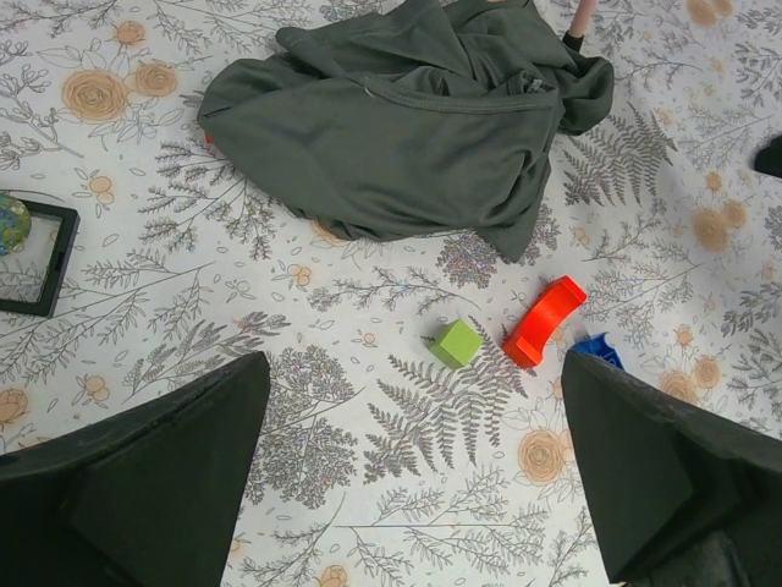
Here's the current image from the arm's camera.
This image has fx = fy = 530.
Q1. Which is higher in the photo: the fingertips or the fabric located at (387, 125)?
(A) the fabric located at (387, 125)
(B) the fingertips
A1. A

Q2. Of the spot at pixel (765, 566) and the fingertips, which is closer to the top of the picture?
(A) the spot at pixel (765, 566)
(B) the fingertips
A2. B

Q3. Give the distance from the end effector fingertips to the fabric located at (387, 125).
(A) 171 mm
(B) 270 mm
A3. B

